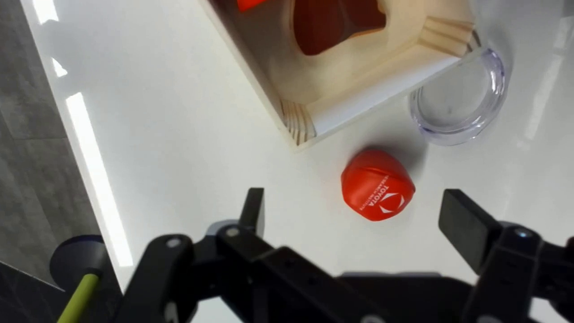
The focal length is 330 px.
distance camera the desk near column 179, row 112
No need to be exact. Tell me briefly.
I'd estimate 10 inches.
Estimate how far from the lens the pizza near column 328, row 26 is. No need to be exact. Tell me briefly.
I'd estimate 9 inches.
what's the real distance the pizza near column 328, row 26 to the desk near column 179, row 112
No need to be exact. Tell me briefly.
I get 5 inches.
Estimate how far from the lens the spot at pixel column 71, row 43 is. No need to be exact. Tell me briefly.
About 9 inches from the camera.
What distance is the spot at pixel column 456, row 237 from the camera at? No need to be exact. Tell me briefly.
That's 6 inches.
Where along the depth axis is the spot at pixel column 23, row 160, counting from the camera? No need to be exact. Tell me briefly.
The spot at pixel column 23, row 160 sits about 46 inches away.
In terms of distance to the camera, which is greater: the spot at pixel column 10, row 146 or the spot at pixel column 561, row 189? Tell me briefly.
The spot at pixel column 10, row 146 lies farther out.
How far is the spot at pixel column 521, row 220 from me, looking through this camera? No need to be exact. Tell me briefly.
Roughly 14 inches.
